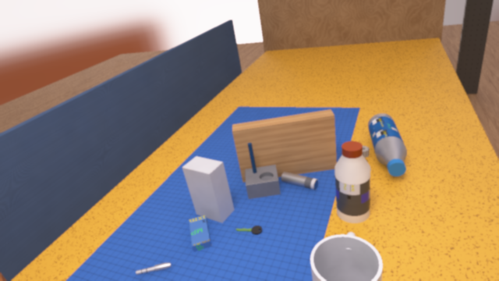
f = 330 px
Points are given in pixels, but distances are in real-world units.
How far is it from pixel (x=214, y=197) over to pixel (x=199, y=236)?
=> 0.068 m
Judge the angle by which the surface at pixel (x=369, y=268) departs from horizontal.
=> 90°
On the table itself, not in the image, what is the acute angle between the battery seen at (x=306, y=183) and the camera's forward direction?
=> 51°
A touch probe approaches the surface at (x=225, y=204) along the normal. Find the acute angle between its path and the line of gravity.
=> 90°
